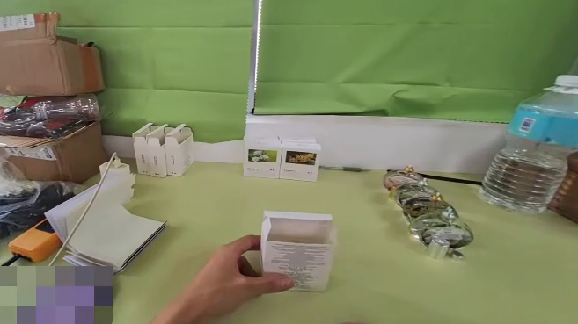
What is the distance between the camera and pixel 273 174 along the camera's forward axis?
638 mm

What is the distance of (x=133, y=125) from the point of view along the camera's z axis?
1.951ft

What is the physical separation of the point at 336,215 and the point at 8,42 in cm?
77.2

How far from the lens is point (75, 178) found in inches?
20.85

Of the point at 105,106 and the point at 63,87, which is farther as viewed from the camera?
the point at 105,106

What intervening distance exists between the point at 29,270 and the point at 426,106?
888 mm

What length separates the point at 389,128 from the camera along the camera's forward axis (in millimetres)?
691

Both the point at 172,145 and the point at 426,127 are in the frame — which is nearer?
the point at 172,145

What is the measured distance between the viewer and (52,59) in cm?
40.1

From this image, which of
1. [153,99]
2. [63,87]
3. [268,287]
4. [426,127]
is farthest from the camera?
[426,127]

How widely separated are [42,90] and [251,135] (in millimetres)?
465

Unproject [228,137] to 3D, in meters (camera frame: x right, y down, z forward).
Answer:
(-0.137, -0.071, 0.631)

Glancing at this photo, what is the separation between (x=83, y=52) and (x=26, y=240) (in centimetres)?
46.9

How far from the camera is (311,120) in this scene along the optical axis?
2.151ft

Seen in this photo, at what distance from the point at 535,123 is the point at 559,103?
54mm

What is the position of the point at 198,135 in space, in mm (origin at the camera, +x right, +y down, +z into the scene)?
(-208, -76, 622)

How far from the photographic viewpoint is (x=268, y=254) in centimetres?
38.0

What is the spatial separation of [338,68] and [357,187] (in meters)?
0.357

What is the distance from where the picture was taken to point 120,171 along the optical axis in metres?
0.477

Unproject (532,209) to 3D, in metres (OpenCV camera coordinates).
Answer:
(0.433, 0.096, 0.685)

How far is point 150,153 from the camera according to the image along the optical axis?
21.98 inches

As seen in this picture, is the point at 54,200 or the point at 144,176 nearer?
the point at 54,200

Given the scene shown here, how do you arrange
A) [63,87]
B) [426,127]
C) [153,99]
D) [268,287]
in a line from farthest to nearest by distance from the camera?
[426,127] > [153,99] > [63,87] > [268,287]
